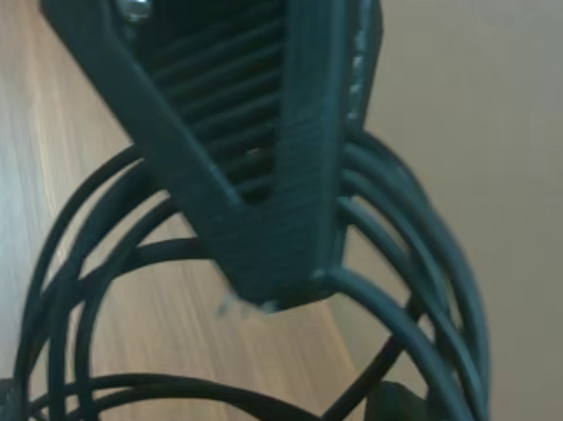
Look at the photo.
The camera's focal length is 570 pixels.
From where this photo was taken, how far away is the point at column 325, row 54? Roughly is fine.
0.10m.

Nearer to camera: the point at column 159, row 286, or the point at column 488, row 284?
The point at column 159, row 286.

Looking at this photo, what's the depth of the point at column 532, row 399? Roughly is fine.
0.58m.

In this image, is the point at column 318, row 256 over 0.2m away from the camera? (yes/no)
No.

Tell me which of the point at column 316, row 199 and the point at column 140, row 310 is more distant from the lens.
The point at column 140, row 310.

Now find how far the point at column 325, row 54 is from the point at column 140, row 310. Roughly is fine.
0.43m.

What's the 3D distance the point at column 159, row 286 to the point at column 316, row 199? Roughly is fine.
0.46m.

